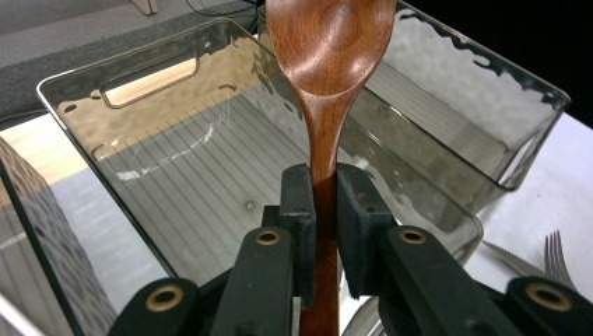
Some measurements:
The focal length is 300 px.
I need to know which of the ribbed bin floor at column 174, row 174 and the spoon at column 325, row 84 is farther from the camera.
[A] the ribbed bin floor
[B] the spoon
[A] the ribbed bin floor
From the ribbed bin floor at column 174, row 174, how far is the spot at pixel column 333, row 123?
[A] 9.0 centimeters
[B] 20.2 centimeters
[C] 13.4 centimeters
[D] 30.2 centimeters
[B] 20.2 centimeters
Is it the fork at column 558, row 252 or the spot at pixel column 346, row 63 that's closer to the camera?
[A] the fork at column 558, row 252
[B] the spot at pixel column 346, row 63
[B] the spot at pixel column 346, row 63
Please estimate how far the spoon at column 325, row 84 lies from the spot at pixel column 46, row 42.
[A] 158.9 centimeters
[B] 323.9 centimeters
[A] 158.9 centimeters
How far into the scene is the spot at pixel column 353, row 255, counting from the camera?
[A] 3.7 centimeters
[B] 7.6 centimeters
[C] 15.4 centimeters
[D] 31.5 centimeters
[B] 7.6 centimeters
